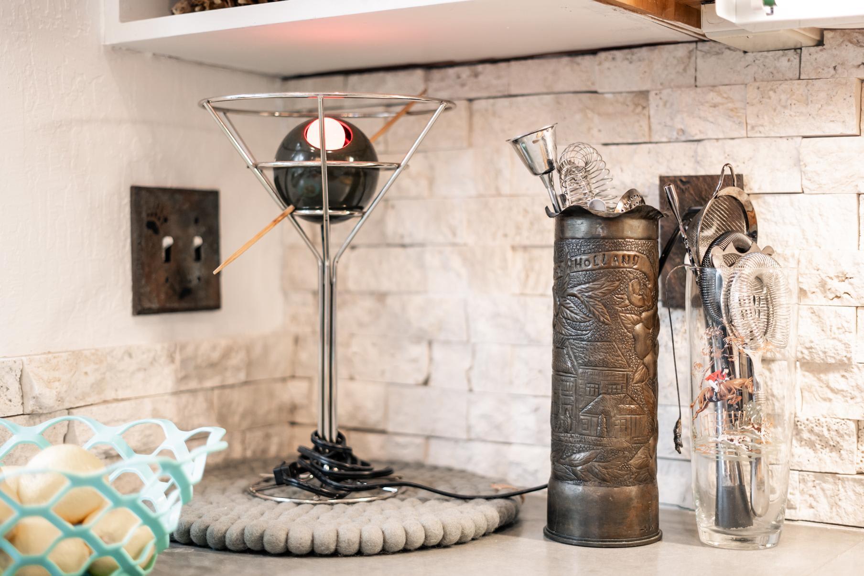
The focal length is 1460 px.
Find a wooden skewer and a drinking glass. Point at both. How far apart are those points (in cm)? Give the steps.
Wooden skewer: at (291, 208), depth ~ 126.9 cm
Drinking glass: at (741, 401), depth ~ 116.0 cm
Difference across the image ~ 40.0 cm
Depth difference = 126.9 - 116.0 = 10.9 cm
Straight-line distance = sqrt(difference across the image**2 + depth difference**2) = sqrt(40.0**2 + 10.9**2) = 41.5 cm
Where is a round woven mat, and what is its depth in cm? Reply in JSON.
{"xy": [341, 521], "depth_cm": 118.7}
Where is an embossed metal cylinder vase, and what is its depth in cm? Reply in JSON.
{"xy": [606, 380], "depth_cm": 116.3}
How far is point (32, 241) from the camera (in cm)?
125.0
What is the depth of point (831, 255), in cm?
123.5
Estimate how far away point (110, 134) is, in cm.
132.3
